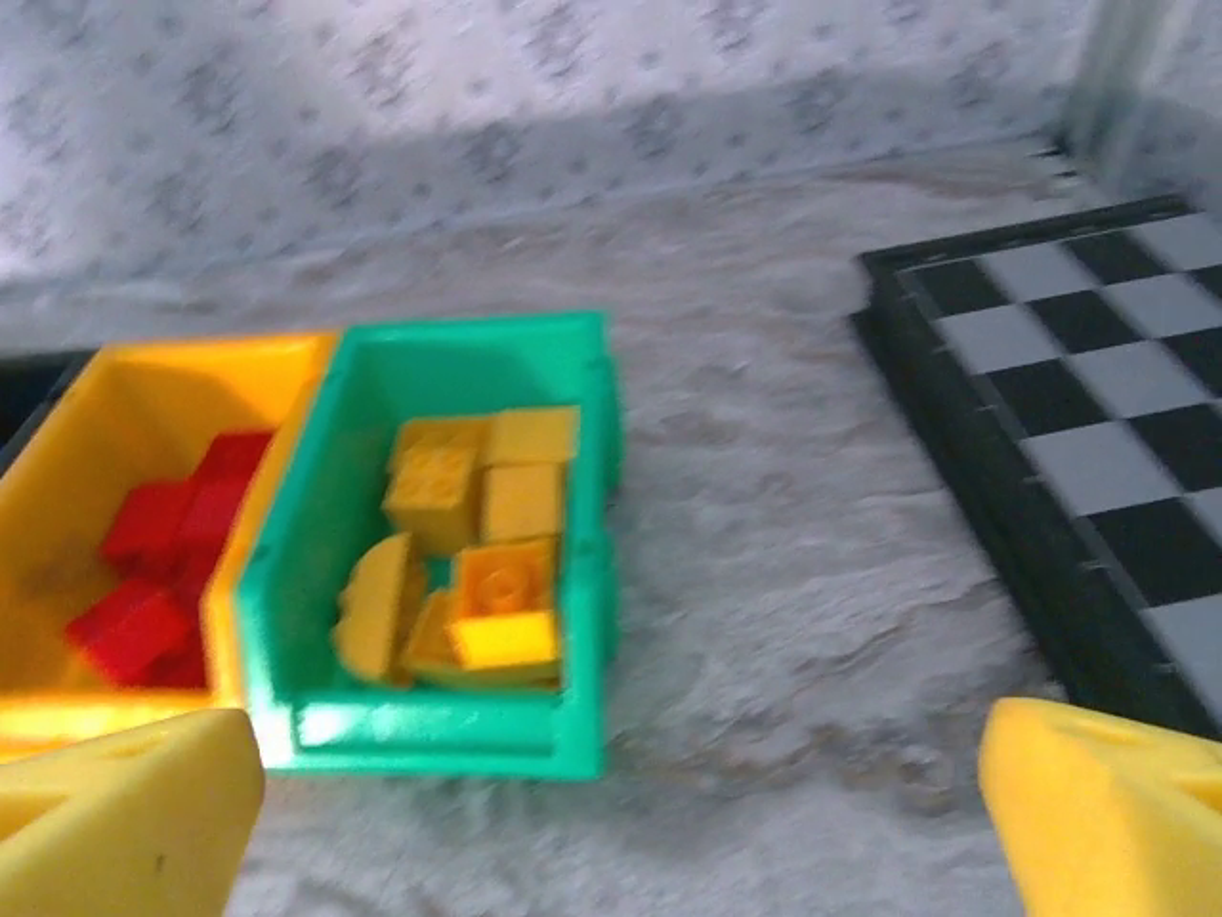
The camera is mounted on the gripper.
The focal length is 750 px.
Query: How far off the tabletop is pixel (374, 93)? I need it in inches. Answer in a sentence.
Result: Its height is 3.4 inches.
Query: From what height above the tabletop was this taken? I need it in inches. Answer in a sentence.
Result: The camera is at 11.0 inches.
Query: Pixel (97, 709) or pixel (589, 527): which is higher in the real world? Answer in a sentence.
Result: It's pixel (589, 527).
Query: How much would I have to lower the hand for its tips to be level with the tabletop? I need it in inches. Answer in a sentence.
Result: The tips are 7.3 inches up.
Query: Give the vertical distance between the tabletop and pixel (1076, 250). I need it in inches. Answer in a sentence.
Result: Its height is 1.6 inches.
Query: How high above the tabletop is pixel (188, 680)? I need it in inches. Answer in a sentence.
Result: Its height is 0.9 inches.
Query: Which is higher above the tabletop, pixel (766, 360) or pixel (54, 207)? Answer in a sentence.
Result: It's pixel (54, 207).
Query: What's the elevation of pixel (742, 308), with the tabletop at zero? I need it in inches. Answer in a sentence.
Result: It's 0.0 inches up.
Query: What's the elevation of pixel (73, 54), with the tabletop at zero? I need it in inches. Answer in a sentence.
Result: Its height is 5.4 inches.
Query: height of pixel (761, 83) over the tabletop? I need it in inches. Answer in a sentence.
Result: It's 2.1 inches up.
